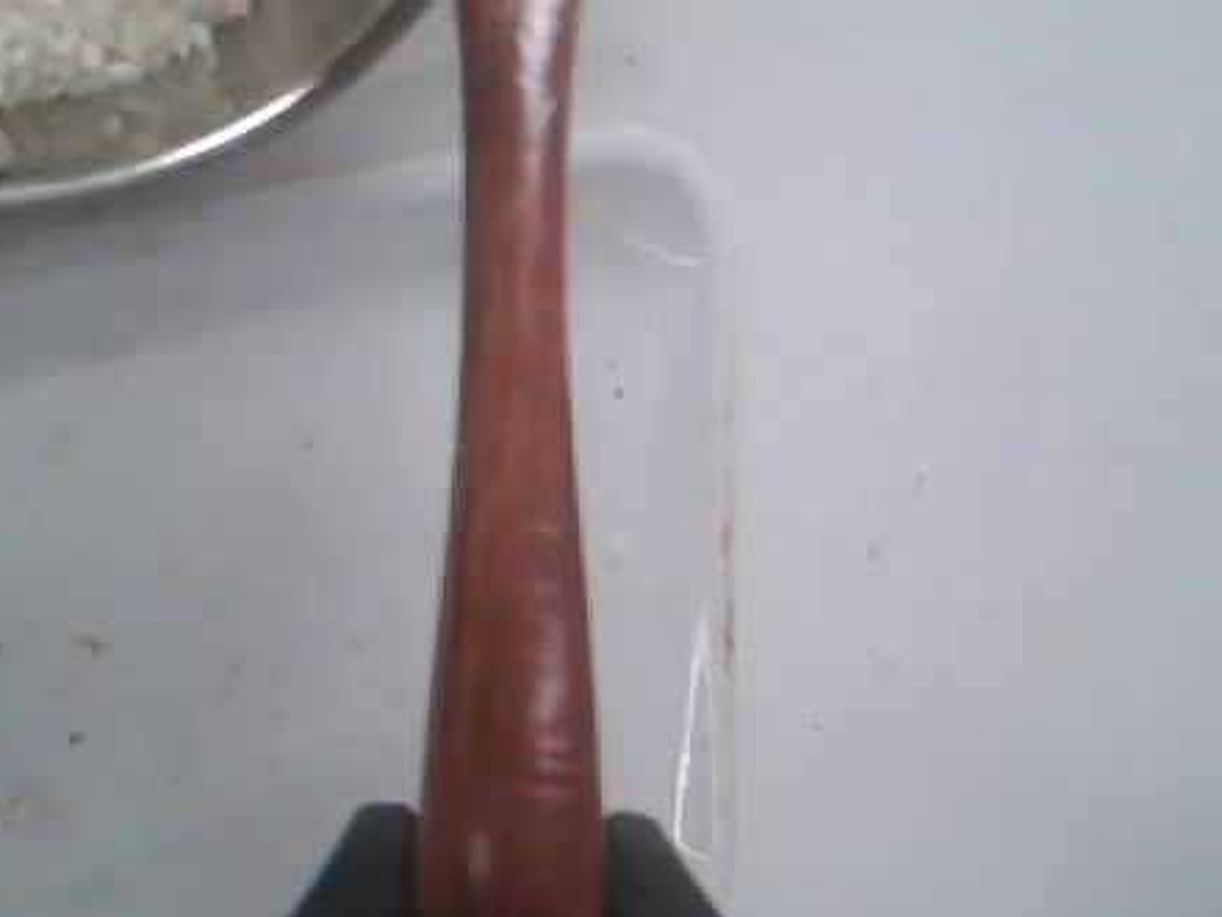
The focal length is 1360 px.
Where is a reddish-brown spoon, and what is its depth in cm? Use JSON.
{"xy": [508, 804], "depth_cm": 9.6}
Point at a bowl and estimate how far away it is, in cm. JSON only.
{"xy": [73, 150], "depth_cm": 14.7}
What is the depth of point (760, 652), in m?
0.314
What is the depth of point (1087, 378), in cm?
36.0
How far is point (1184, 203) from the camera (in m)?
0.363
